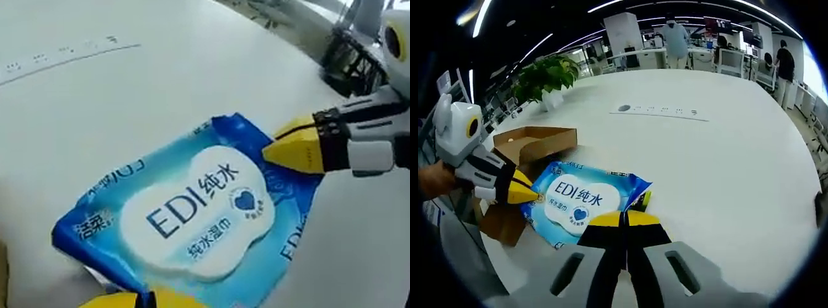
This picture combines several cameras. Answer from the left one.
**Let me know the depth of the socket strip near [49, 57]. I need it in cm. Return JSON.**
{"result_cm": 31.0}

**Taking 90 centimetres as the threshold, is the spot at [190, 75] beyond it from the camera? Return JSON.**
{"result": false}

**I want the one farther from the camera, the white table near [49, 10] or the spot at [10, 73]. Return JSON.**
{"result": "white table near [49, 10]"}

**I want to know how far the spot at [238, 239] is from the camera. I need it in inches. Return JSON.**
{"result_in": 5.9}

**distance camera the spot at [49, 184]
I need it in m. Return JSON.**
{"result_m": 0.192}

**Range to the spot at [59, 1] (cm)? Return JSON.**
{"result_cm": 46.9}

